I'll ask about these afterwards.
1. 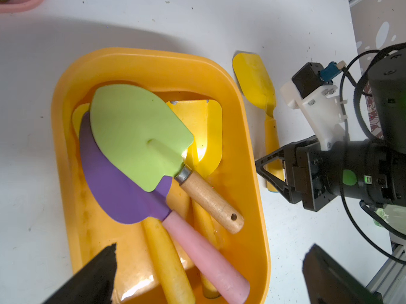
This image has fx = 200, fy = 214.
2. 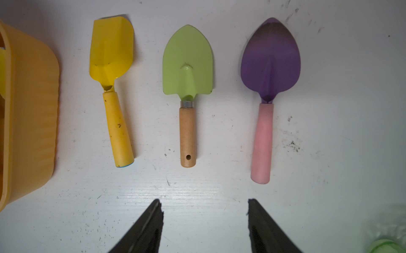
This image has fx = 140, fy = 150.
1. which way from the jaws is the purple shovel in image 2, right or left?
right
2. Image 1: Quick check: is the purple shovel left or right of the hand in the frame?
left
